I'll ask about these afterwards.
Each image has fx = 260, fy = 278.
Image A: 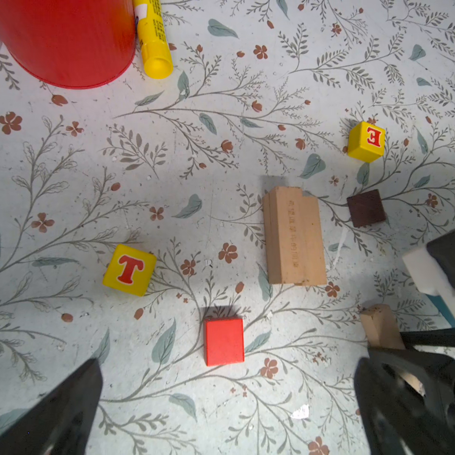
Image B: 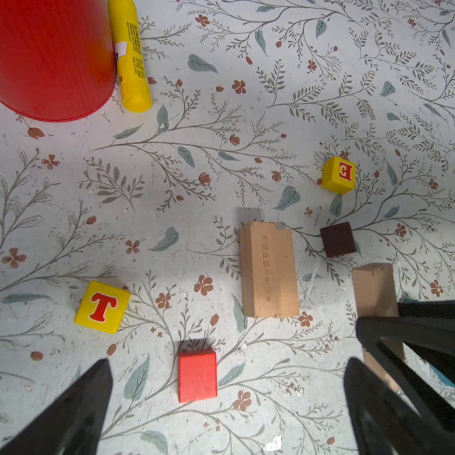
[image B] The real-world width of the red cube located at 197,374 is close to 3.0 cm.
